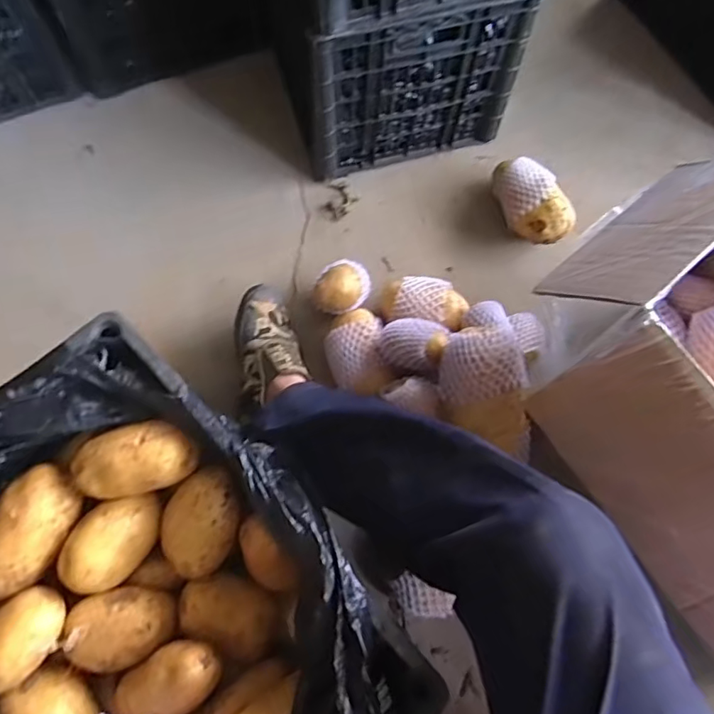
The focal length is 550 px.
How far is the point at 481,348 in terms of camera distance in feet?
2.150

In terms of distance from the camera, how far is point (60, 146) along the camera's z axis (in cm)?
96.3

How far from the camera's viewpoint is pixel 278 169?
0.956 meters

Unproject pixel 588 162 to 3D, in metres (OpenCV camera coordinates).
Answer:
(0.411, -0.345, 0.974)

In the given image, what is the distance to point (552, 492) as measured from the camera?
431 mm

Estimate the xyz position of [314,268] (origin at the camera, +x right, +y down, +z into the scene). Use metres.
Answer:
(-0.068, -0.143, 0.886)

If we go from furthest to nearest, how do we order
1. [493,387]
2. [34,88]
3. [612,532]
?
[34,88], [493,387], [612,532]

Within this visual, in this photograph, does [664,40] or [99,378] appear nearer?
[99,378]

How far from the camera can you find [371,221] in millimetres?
920

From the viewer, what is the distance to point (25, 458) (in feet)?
1.800

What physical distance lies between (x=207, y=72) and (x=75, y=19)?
20.5cm

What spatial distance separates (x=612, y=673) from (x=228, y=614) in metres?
0.344

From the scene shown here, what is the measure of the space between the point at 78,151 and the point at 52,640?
0.800m

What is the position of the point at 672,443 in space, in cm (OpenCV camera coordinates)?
(28.5, 7.8, 49.5)

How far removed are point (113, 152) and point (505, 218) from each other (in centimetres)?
68.9

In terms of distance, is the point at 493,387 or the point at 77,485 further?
the point at 493,387

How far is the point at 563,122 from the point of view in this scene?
39.24 inches

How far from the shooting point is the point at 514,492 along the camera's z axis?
438 millimetres

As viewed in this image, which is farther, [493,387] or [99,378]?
[493,387]

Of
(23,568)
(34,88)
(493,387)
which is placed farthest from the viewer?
(34,88)

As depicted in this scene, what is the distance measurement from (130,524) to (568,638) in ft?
1.289

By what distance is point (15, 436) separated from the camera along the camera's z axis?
518mm

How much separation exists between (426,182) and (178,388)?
599 millimetres
